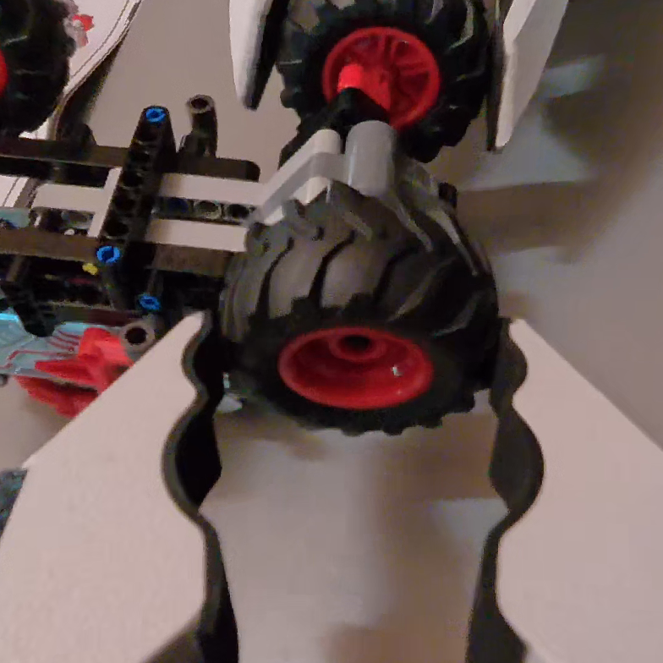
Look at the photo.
Tell me if the spot at (349,453) is farther away than the spot at (280,248). Return JSON. Answer: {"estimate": true}
Depth of the spot at (262,366) from the viewer in centimetres? No need to be exact. Return JSON. Answer: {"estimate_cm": 13}
Is it the case that the spot at (505,644) lies farther from the camera than the spot at (454,594)? Return JSON. Answer: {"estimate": false}
Could you check which is nearer to the camera, the spot at (63,498) or the spot at (290,6)? Return JSON. Answer: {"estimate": "spot at (63,498)"}
